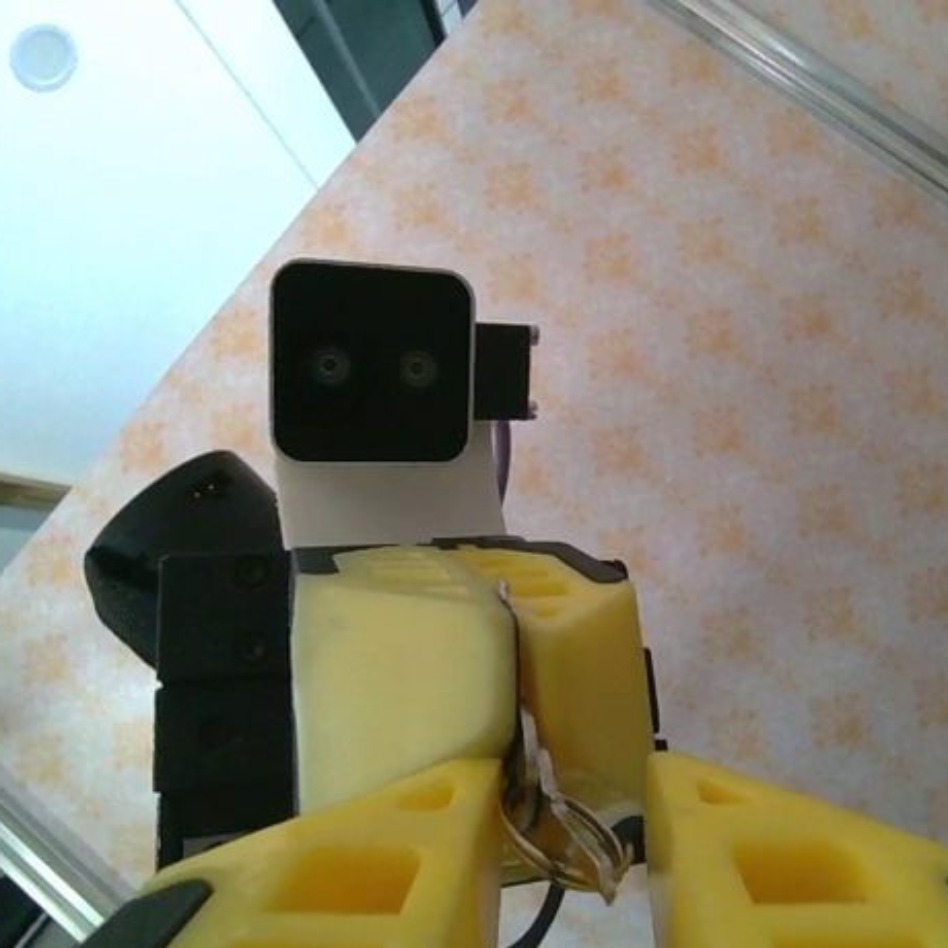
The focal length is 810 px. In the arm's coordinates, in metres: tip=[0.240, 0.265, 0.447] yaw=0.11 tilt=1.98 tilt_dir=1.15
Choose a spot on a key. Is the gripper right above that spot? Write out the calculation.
Key: at (549, 792)
Spot straight below the gripper: (576, 790)
Offset right in the image ≈ -0.003 m
Offset up in the image ≈ 0.004 m
Image right, in the arm's axes = (cos(yaw), sin(yaw)) = (cos(0.11), sin(0.11)) = (0.994, 0.110)
Image up, in the arm's axes = (-sin(yaw), cos(yaw)) = (-0.110, 0.994)
Move = offset right * image right + offset up * image up = -0.003 * (0.994, 0.110) + 0.004 * (-0.110, 0.994) = (-0.003, 0.004) m
Target = tip + move = (0.240, 0.265) + (-0.003, 0.004) = (0.237, 0.269) m
Length of the move = sqrt((-0.003)^2 + 0.004^2) = 0.005 m
Lined up (within 0.02 m)? 0.005 < 0.02, so yes
